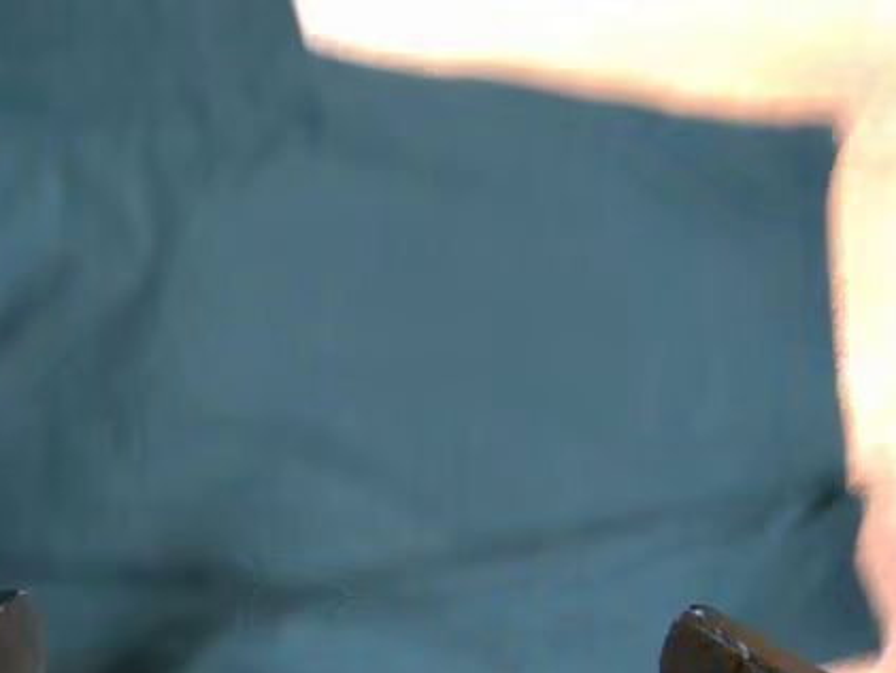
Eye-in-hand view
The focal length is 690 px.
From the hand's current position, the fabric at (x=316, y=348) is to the left.
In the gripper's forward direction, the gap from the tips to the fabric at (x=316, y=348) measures 0.269m.
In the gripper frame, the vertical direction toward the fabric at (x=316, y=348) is down.
